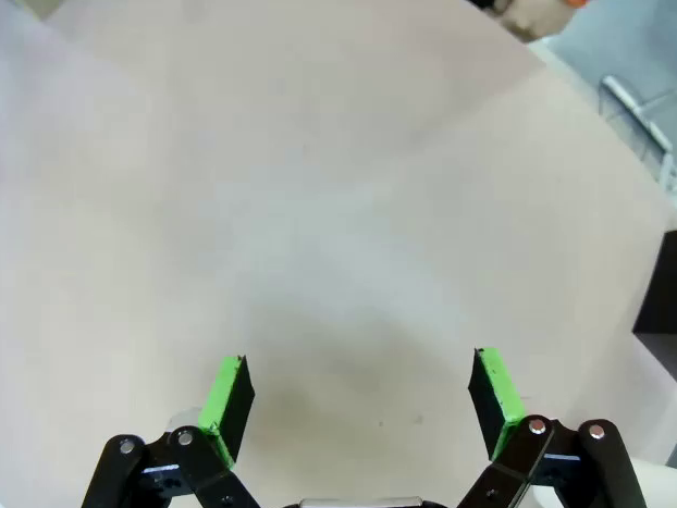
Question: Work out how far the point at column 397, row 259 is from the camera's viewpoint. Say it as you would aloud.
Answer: twenty-six centimetres

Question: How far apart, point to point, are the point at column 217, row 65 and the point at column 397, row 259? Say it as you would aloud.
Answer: nineteen centimetres

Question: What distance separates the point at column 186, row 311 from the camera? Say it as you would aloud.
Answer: twenty-four centimetres

